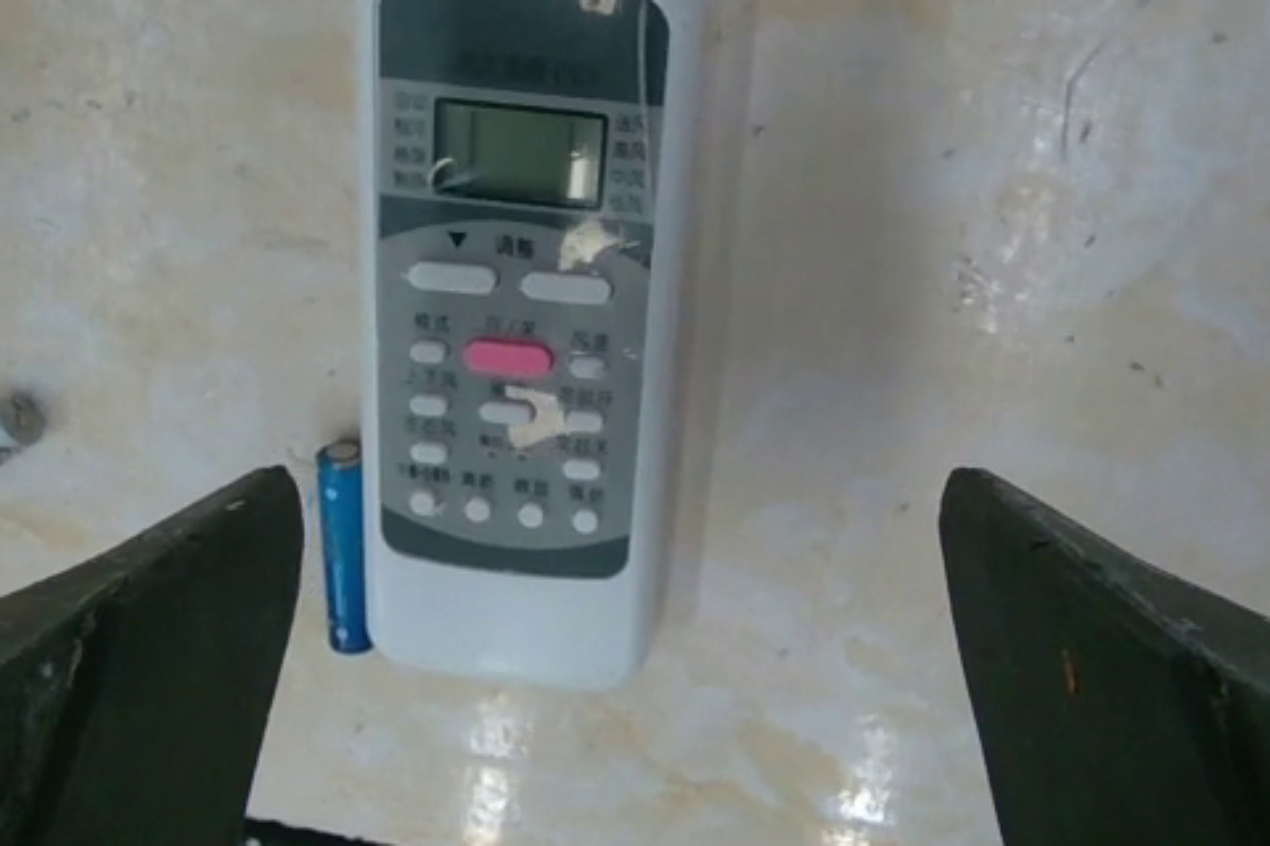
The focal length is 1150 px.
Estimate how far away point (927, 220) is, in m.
0.20
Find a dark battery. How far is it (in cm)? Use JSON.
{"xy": [1, 429], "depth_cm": 21.5}
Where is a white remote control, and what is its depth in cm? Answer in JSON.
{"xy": [530, 38], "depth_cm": 17.3}
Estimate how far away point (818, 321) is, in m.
0.20
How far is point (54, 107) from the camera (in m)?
0.20
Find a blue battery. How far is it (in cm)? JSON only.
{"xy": [342, 456], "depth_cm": 21.2}
